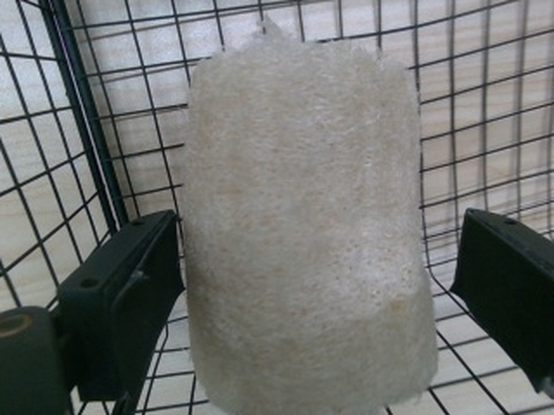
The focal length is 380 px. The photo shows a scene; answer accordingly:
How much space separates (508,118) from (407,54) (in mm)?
47

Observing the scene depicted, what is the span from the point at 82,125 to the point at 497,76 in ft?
0.468

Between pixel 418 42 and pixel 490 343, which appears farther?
pixel 490 343

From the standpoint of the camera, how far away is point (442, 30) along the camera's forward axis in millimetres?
125

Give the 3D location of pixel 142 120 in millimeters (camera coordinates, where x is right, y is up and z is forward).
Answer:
(-44, 29, 122)

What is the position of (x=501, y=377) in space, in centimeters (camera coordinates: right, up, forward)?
(10.6, -8.1, 17.5)

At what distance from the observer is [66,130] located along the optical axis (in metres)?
0.122

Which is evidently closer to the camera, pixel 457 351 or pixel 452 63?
pixel 452 63

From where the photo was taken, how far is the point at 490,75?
13.1 cm

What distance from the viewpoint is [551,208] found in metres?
0.150

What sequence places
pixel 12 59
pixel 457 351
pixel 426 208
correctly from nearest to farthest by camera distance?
pixel 12 59 → pixel 426 208 → pixel 457 351

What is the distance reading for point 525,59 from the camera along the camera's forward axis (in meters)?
0.131

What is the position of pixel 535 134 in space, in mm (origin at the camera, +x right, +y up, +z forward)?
(98, 28, 140)

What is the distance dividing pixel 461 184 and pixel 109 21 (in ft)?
0.438

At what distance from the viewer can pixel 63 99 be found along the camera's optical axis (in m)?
0.119

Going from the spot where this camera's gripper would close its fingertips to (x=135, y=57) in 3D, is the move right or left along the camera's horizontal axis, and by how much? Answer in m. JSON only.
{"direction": "left", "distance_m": 0.056}

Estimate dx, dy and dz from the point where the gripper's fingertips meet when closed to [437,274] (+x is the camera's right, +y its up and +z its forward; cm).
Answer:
(5.4, -2.1, 4.1)

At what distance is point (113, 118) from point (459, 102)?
11.9cm

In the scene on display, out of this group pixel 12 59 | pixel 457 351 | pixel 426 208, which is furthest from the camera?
pixel 457 351

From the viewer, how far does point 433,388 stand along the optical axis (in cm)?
16.9

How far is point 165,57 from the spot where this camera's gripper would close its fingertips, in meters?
0.072

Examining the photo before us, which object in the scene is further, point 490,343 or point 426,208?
point 490,343

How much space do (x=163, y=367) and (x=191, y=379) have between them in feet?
0.043

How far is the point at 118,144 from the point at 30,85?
0.032 metres

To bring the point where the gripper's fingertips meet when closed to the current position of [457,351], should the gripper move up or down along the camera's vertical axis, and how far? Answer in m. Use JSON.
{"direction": "down", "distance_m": 0.059}

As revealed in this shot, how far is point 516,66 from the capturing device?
131 millimetres

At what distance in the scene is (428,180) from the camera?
14.1 cm
